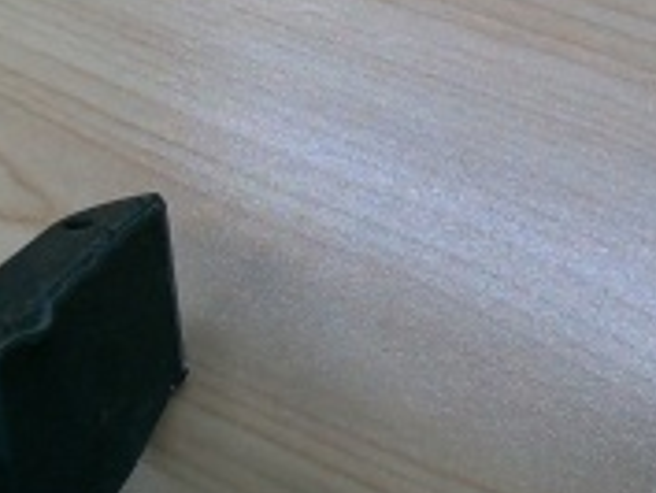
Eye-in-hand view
Query: What's the depth of the spot at pixel <546, 405> in this frame? (in mm)
Result: About 95 mm from the camera.
Query: Which is closer to where the photo was taken from, the spot at pixel <20, 161> or the spot at pixel <294, 405>?
Result: The spot at pixel <294, 405> is closer.
Query: Say the depth of the spot at pixel <502, 398>. (in mm)
Result: Looks like 96 mm.
Query: What's the depth to the spot at pixel <176, 142>? (in mm)
Result: The depth is 118 mm.
Query: Which is closest to the camera between the spot at pixel <287, 127> and the spot at pixel <587, 387>?
Result: The spot at pixel <587, 387>, it seems.
